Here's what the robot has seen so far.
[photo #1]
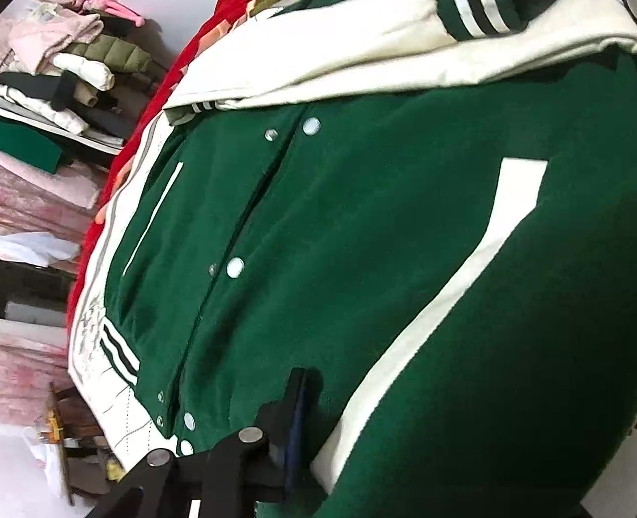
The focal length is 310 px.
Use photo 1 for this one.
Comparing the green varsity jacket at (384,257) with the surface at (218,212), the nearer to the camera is the green varsity jacket at (384,257).
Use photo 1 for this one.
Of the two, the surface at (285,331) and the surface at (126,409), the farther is the surface at (126,409).
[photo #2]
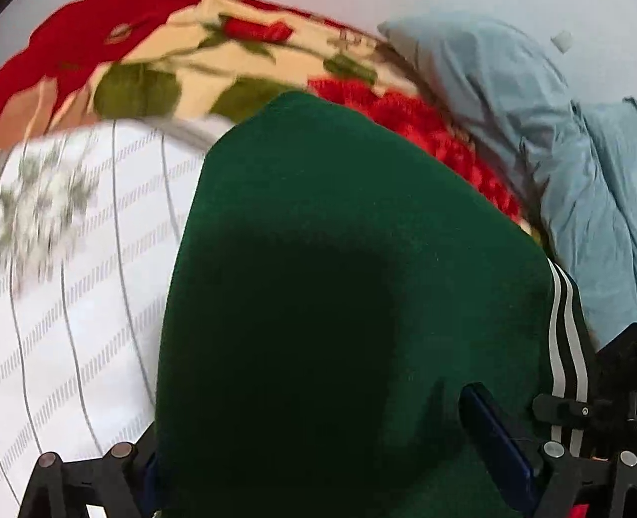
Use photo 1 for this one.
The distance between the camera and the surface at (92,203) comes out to 1.313 meters.
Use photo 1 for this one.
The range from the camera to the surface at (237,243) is 0.236 meters.
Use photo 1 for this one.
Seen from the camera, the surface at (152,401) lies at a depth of 0.246 meters.
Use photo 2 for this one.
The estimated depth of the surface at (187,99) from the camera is 0.320 meters.
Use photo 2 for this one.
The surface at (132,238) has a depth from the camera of 0.224 meters.
